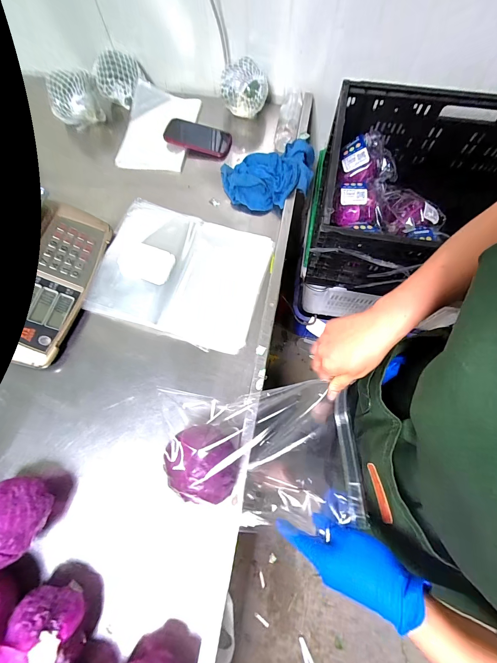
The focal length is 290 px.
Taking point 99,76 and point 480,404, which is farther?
point 99,76

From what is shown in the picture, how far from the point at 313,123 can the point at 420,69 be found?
30.4 cm

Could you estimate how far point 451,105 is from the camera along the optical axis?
65.7 centimetres

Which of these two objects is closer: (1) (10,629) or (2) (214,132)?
(1) (10,629)

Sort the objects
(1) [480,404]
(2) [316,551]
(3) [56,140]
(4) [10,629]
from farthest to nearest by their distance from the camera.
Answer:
(3) [56,140]
(4) [10,629]
(2) [316,551]
(1) [480,404]

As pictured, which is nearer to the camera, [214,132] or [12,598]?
[12,598]

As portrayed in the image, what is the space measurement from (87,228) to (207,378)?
1.330 ft

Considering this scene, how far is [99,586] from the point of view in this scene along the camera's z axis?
0.47m

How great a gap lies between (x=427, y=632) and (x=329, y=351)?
0.895 feet

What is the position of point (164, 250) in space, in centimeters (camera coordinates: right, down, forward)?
(-17.4, -16.9, 61.1)

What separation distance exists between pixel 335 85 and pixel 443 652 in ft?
3.65

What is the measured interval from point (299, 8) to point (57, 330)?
0.80 metres

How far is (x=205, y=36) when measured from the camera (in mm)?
675

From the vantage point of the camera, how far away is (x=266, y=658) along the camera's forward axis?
0.99m

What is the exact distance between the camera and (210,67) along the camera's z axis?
0.75 metres

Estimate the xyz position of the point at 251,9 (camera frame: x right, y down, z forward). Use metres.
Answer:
(0.007, -0.695, 0.632)

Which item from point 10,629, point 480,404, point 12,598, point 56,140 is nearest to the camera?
point 480,404

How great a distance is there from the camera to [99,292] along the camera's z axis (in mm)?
595

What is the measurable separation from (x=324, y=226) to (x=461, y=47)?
67.1 centimetres

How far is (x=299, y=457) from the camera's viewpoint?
1.511 feet

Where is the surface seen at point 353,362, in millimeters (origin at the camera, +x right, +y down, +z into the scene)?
(133, 40, 371)

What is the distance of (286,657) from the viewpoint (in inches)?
38.97

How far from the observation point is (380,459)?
36.3 centimetres
